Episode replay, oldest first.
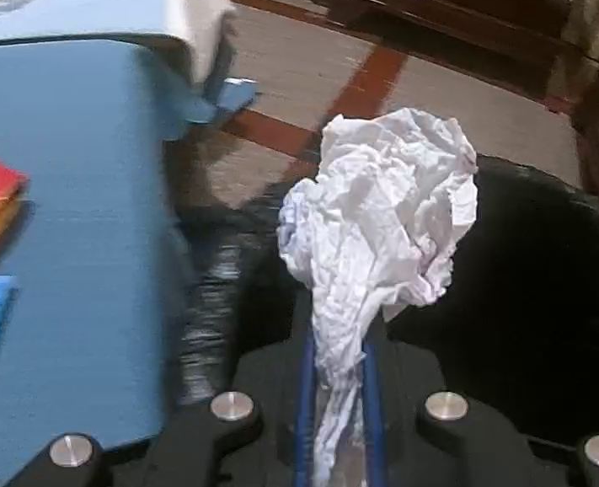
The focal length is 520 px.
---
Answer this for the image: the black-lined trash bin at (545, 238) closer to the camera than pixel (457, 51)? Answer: Yes.
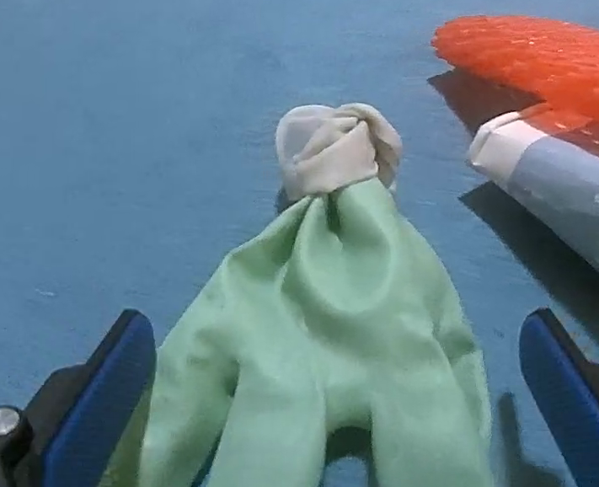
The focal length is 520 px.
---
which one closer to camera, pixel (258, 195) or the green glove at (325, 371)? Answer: The green glove at (325, 371) is closer to the camera.
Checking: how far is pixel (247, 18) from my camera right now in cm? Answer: About 25.7 cm from the camera.
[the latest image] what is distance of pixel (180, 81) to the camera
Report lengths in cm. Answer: The depth is 22.6 cm.
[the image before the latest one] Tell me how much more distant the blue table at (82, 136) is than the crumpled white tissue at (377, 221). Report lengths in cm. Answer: That's about 23.2 cm.
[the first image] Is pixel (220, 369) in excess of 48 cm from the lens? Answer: No.
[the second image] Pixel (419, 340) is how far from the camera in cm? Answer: Close to 11.4 cm.
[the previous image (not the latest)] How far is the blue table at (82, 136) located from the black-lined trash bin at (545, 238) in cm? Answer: Straight line: 33.7 cm.
